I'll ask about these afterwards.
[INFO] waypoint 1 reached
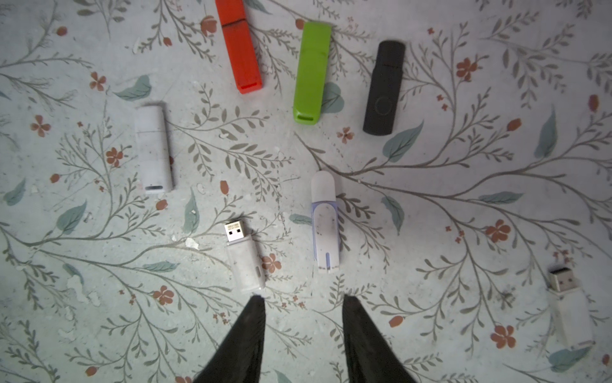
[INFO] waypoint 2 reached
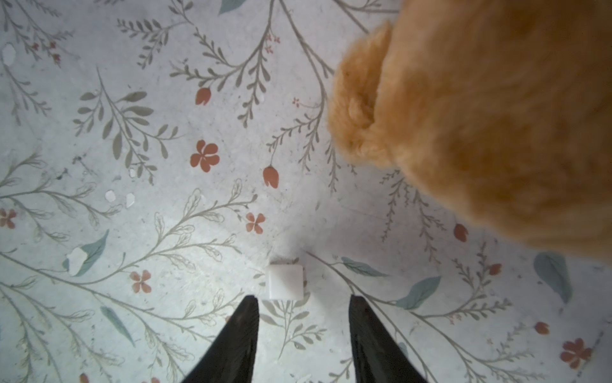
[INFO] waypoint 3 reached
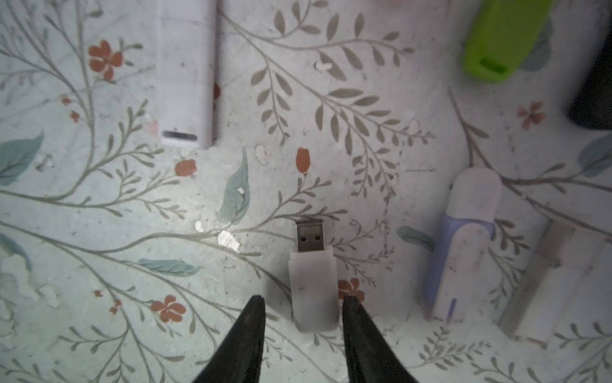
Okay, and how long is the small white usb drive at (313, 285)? Probably 5.0cm.
